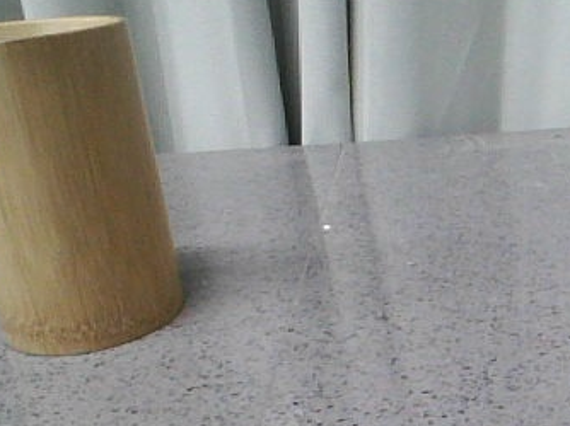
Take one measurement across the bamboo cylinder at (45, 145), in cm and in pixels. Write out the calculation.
True span ≈ 14.7 cm
Edge pixels: (14, 21), (96, 350)
Span in pixels = √((96 - 14)² + (350 - 21)²) = 339 px
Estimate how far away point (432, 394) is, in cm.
31.0
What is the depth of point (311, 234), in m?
0.480
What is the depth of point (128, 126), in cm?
34.1
